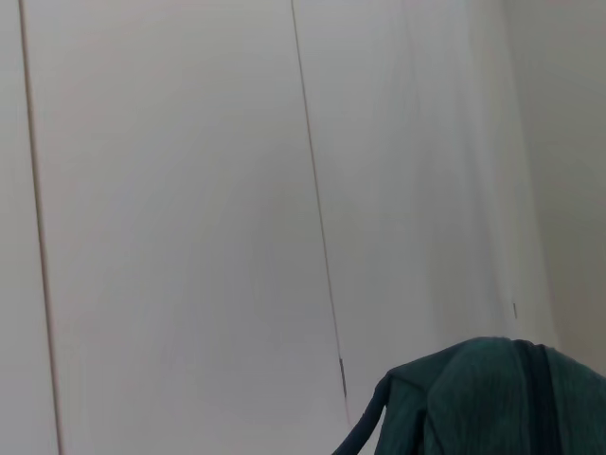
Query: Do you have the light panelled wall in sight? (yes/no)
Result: Yes.
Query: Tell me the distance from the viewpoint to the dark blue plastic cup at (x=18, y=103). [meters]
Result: I don't see a dark blue plastic cup.
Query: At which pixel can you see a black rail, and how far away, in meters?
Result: I can't answer that: there isn't a black rail in the photo.
